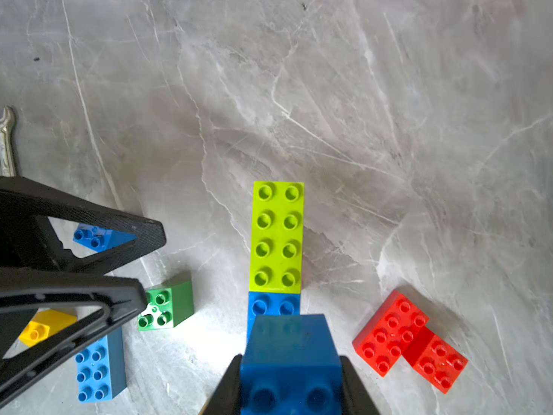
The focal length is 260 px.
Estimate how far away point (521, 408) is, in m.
0.232
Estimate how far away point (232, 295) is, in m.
0.251
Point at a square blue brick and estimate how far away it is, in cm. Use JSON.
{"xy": [268, 304], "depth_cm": 15.3}
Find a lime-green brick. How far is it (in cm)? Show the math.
Pixel: (278, 199)
Edges: (252, 236), (302, 238)
Apparent size = √((302 − 252)² + (238 − 236)²) = 50 px
Actual size ≈ 3.1 cm
Depth = focal length × actual size ÷ apparent size = 260 × 3.1 ÷ 50 = 16.1 cm
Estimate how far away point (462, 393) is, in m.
0.235
